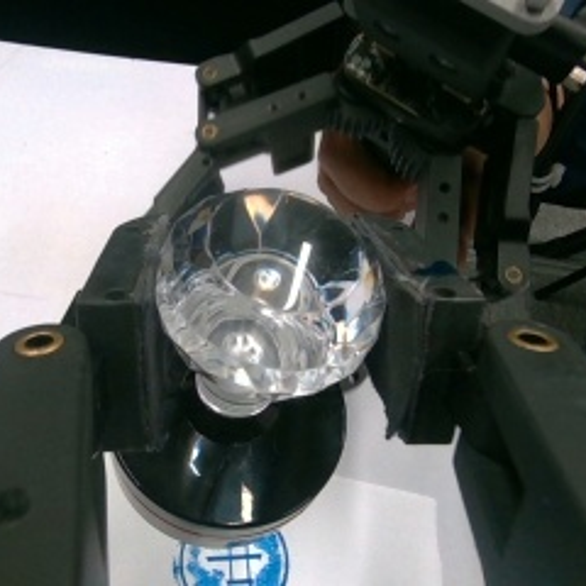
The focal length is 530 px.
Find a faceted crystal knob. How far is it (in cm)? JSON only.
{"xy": [269, 286], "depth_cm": 9.9}
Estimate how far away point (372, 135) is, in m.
0.177
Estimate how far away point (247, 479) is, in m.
0.109
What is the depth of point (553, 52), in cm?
15.7
